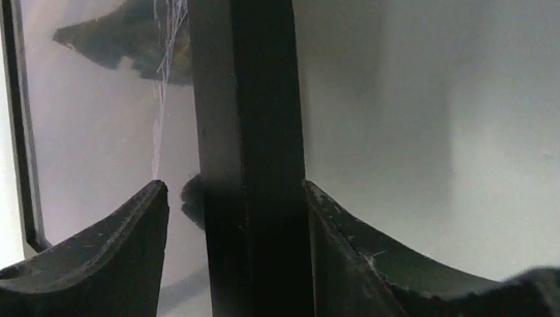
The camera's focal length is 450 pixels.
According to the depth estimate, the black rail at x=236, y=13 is 11 cm from the camera.
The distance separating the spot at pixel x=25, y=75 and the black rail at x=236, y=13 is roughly 30 cm.
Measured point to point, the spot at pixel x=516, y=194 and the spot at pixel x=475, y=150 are 2 cm apart.
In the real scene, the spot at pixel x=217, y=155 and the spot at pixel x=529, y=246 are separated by 10 cm, point to point.
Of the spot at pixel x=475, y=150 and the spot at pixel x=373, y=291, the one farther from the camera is the spot at pixel x=475, y=150.
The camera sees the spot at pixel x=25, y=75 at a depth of 34 cm.
